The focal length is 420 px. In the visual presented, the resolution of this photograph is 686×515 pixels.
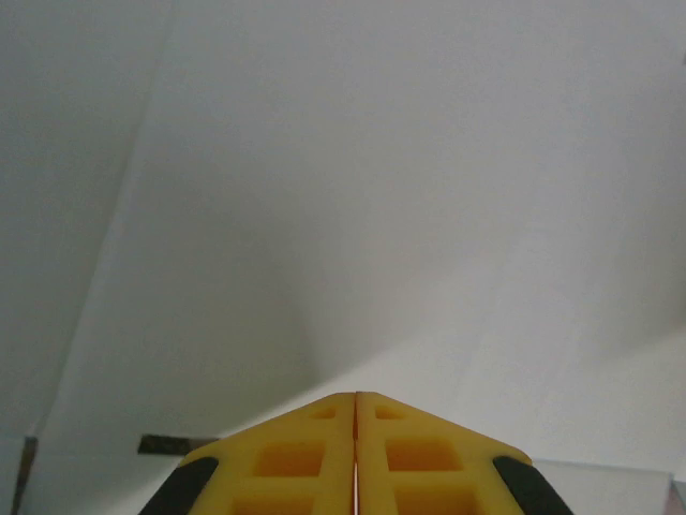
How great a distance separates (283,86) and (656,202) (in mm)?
136

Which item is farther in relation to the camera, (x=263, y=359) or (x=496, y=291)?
(x=496, y=291)

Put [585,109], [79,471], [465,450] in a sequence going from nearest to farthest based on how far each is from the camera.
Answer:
1. [465,450]
2. [79,471]
3. [585,109]

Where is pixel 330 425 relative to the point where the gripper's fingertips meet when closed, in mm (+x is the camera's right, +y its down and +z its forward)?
(-4, -6, -19)

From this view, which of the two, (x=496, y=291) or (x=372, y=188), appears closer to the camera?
(x=372, y=188)

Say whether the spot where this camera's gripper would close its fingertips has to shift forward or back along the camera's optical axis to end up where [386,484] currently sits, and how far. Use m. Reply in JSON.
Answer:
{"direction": "back", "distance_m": 0.036}

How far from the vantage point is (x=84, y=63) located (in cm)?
7.5

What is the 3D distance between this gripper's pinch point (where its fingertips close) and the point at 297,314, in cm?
2.7

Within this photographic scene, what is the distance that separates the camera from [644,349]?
162mm

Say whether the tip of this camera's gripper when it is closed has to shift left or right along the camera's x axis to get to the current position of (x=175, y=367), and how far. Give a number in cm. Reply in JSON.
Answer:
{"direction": "left", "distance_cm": 4.0}

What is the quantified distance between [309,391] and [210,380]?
0.082ft

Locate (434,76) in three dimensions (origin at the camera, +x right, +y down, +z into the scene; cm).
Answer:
(2.1, -4.5, 10.3)

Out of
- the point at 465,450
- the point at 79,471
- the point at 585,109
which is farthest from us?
the point at 585,109

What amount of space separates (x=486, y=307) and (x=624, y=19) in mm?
94

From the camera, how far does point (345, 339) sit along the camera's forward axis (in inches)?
4.27

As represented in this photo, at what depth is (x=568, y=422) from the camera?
0.15 meters

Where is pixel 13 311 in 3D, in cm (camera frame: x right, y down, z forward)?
(-6.4, 1.0, 7.9)

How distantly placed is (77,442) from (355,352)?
65 millimetres

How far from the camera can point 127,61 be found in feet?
0.26

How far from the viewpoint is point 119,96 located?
78 mm

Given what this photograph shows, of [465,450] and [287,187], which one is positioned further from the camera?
[287,187]

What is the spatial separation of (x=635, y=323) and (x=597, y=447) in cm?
5.2

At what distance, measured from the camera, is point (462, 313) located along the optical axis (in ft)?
0.40

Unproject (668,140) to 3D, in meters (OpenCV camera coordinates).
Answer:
(0.109, -0.040, 0.142)

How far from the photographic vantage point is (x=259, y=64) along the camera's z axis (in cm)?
8.7

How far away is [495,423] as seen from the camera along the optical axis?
5.41 inches

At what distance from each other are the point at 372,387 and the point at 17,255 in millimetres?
86
